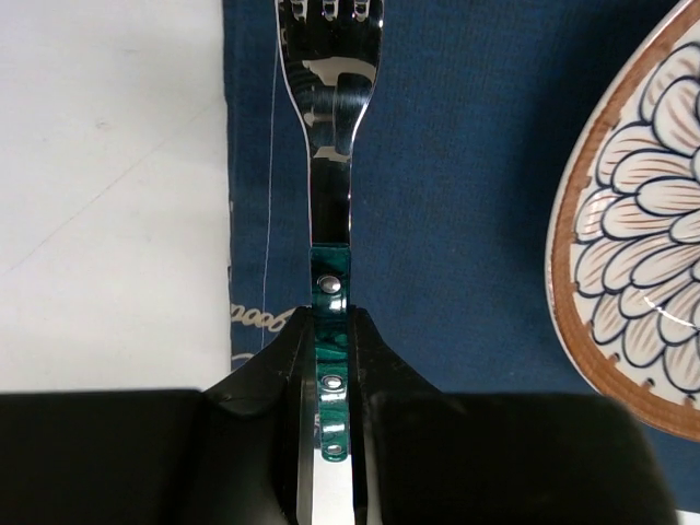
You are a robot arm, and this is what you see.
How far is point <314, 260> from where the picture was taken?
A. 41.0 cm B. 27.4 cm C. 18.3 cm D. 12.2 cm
D. 12.2 cm
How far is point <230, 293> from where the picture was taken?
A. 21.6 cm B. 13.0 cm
A. 21.6 cm
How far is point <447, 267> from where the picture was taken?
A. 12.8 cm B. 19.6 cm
B. 19.6 cm
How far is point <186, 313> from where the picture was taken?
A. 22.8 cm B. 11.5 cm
A. 22.8 cm
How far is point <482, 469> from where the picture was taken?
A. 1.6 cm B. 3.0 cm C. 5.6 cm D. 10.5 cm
B. 3.0 cm
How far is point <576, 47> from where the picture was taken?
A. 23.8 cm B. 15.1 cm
B. 15.1 cm
